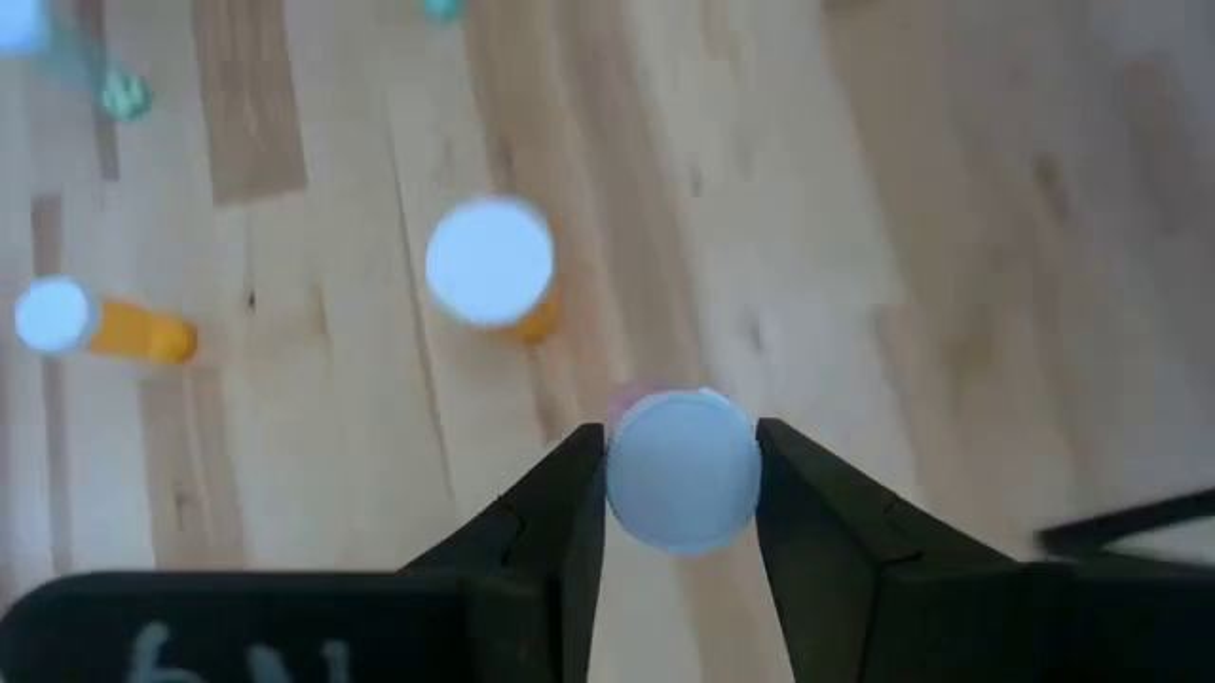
<question>In the camera's frame, with x forward, y left, z up, what is the (x, y, z) position of the small bottle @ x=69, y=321 in inches?</question>
<answer>[8.7, 7.8, 0.4]</answer>
